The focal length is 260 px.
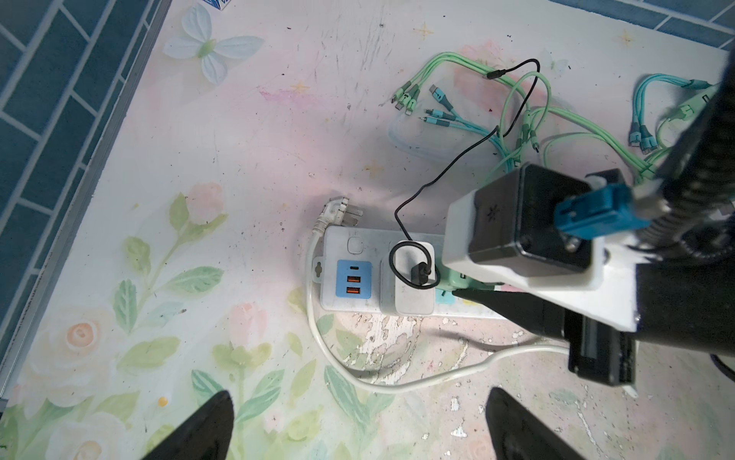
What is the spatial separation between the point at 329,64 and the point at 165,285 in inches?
12.36

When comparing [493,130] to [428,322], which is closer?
[428,322]

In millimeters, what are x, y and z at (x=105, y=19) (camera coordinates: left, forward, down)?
(309, 317, -267)

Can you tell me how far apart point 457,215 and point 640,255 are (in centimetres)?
8.5

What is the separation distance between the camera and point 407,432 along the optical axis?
25.5cm

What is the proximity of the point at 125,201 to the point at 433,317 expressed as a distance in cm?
35.1

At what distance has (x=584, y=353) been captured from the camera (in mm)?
127

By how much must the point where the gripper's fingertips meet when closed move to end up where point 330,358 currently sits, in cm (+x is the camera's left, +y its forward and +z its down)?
(2.6, 16.2, 4.9)

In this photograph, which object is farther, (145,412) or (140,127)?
(140,127)

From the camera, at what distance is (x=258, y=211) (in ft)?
0.941

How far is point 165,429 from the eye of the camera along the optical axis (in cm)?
23.6

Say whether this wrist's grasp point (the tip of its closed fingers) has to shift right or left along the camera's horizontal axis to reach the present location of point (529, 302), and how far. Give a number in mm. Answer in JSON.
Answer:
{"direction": "right", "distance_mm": 101}

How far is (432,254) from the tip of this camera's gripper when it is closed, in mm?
133

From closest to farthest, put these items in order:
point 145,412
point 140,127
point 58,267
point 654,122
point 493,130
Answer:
point 145,412
point 58,267
point 140,127
point 493,130
point 654,122

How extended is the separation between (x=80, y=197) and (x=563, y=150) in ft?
2.033

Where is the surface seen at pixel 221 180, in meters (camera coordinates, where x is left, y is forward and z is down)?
(0.154, 0.290, -0.075)

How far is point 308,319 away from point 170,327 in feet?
0.442

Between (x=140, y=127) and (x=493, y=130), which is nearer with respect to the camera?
(x=140, y=127)

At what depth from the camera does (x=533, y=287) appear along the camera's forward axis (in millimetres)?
101

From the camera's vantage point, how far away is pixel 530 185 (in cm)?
8.6

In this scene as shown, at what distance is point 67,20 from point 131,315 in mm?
306

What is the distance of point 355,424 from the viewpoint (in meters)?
0.252

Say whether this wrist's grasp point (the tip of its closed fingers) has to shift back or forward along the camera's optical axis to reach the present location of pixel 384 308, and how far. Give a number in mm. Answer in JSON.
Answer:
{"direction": "forward", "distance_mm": 140}

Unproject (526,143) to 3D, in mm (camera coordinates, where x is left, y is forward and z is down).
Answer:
(-214, 327, -128)

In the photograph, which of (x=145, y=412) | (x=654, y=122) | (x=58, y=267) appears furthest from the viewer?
(x=654, y=122)

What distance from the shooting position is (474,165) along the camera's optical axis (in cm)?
32.6

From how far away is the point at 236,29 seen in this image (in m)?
0.334
